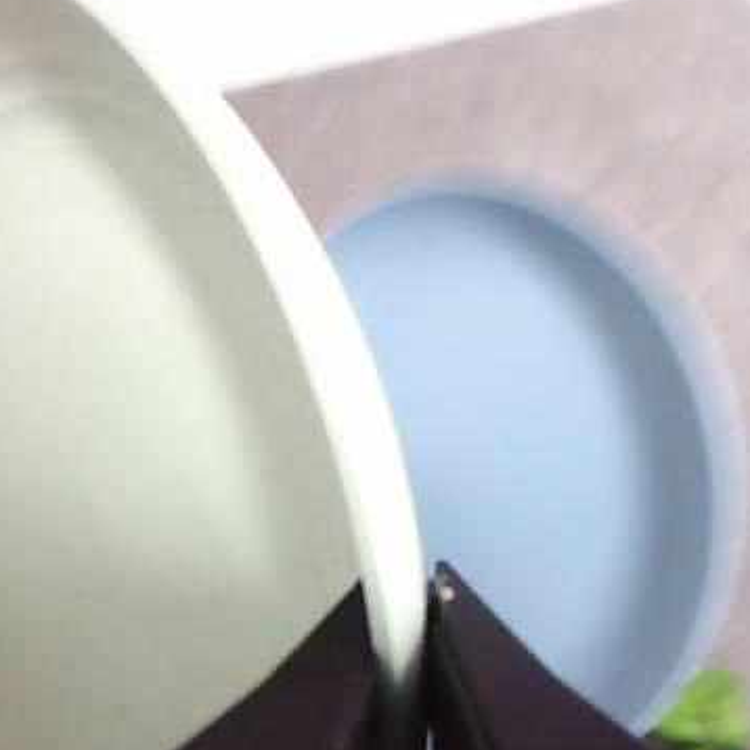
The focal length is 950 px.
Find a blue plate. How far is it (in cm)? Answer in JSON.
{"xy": [562, 464], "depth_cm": 31.2}
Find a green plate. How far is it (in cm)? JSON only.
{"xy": [59, 382], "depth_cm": 17.6}
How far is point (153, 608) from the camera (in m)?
0.172
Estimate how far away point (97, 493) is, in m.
0.175
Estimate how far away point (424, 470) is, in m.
0.346
